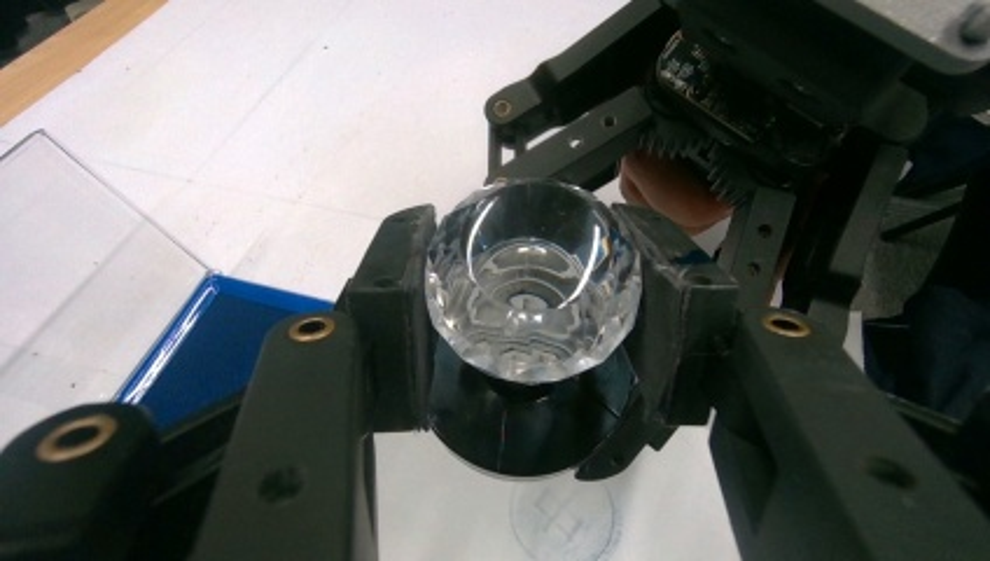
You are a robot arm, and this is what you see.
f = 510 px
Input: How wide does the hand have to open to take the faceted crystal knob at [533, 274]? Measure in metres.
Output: 0.036 m.
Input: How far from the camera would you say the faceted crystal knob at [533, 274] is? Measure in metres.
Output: 0.085 m.
